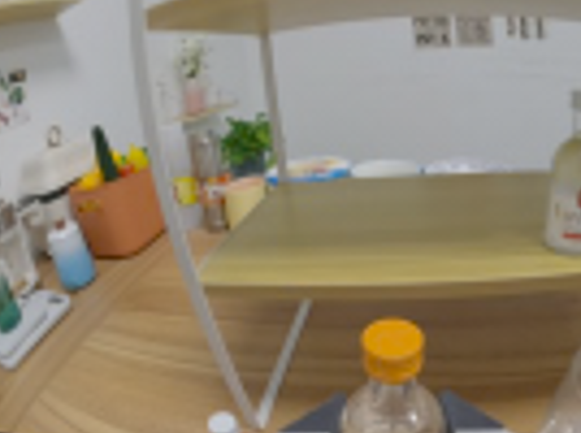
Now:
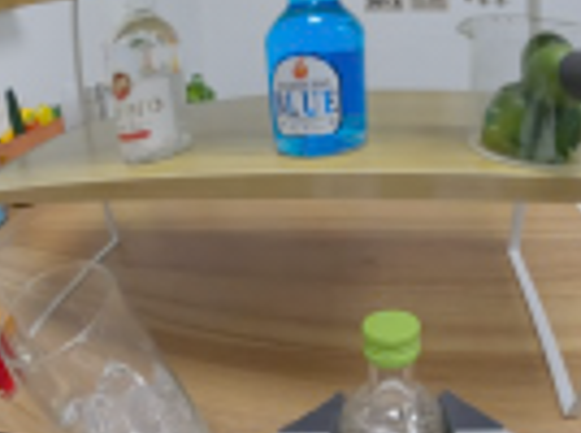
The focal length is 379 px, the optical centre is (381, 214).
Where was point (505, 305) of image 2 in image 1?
out of view
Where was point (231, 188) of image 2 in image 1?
out of view
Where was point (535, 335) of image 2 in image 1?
out of view
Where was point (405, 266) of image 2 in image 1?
out of view
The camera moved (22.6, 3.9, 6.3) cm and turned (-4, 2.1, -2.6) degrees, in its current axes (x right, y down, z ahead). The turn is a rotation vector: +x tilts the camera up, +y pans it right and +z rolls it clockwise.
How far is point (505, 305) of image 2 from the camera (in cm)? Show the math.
In image 1: out of view, so can't triangulate
Depth by eye ~ 29.7 cm
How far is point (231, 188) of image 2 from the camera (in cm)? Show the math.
In image 1: out of view, so can't triangulate
Depth by eye ~ 13.4 cm
